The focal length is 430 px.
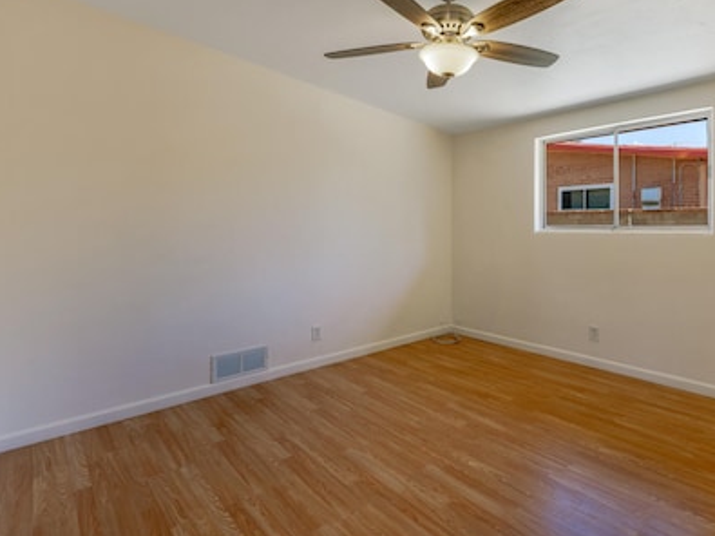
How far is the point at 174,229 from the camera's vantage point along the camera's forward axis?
3.25 m

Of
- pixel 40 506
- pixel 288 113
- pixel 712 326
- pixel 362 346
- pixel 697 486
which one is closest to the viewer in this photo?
pixel 697 486

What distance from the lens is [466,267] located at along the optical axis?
187 inches

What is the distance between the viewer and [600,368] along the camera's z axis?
3.51 metres

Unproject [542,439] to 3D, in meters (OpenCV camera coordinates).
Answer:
(1.12, 1.00, 2.53)

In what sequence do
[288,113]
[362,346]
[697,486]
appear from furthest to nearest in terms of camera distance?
1. [362,346]
2. [288,113]
3. [697,486]

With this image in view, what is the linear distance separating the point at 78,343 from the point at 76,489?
0.92 meters

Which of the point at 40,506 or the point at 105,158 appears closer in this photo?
the point at 40,506

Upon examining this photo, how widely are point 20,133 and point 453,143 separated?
367cm

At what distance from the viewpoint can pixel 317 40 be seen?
283 centimetres

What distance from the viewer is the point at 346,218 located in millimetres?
4031

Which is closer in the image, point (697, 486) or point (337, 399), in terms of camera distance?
point (697, 486)

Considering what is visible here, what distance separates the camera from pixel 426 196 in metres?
4.60

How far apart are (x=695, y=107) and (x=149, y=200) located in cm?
395

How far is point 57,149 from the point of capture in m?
2.84

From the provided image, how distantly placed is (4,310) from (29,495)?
101 centimetres

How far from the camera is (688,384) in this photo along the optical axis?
295 cm

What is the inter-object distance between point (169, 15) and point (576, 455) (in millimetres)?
3619

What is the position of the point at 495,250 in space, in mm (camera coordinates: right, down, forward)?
(1491, -197, 4379)

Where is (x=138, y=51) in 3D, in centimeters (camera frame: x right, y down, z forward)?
(-143, -147, 299)

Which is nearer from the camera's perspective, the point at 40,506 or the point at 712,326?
the point at 40,506

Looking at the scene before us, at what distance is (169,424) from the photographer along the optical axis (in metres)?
3.10

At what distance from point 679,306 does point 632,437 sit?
1.18 m
